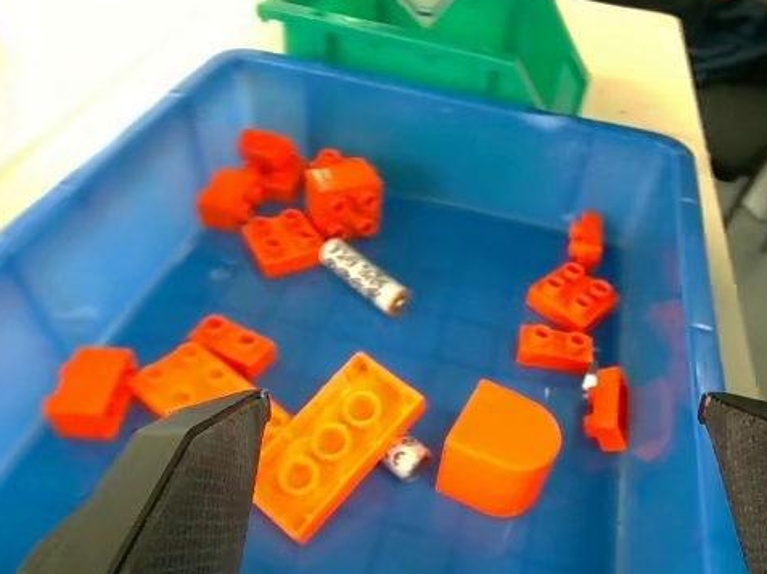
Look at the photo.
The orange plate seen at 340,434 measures 30mm across.
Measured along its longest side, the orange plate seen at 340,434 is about 61mm.
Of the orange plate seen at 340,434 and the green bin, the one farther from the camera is the green bin.
